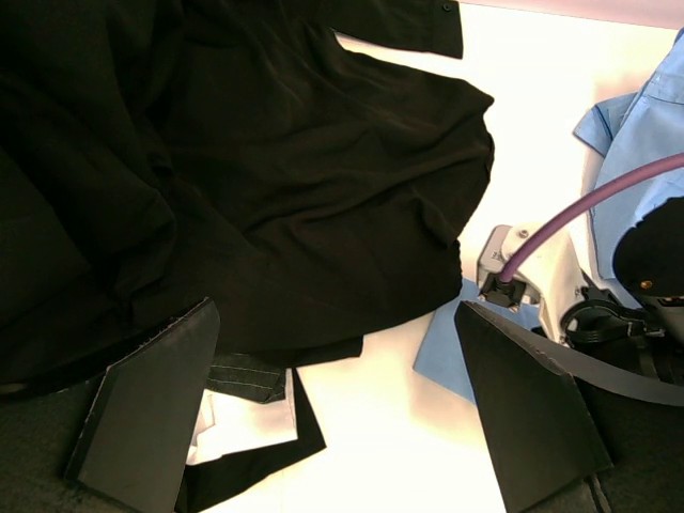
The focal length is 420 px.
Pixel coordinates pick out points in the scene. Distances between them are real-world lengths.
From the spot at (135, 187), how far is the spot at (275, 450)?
21.3 cm
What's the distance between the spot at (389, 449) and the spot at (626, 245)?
22.8 cm
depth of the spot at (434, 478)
32.6 cm
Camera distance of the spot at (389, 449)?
32.9 cm
